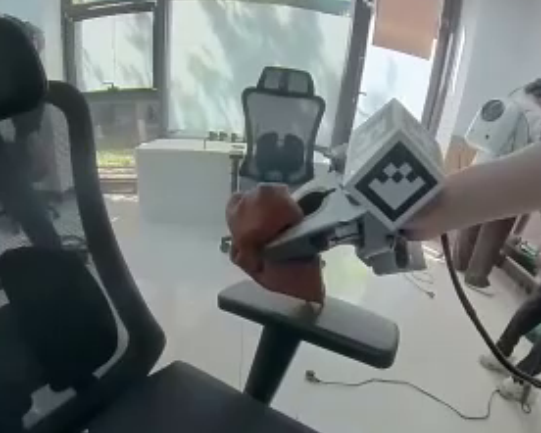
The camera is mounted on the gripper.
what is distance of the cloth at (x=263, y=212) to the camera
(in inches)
Looks like 13 in.
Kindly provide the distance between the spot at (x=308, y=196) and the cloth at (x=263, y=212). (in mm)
Estimated: 64 mm.
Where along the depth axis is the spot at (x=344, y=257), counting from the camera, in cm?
Roughly 213 cm from the viewpoint.
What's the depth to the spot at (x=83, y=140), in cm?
47 cm, roughly.
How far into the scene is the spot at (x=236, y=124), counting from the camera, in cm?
Its depth is about 294 cm.
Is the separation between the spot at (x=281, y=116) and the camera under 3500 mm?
yes
